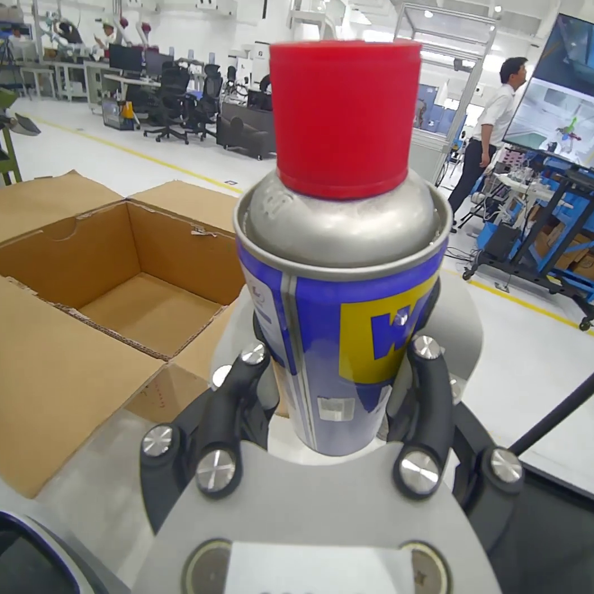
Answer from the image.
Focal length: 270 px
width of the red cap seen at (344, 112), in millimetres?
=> 33
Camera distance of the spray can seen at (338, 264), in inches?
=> 2.6
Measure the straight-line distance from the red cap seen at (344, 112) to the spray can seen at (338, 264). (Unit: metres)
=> 0.033
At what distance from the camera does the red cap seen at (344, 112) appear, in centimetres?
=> 5.5
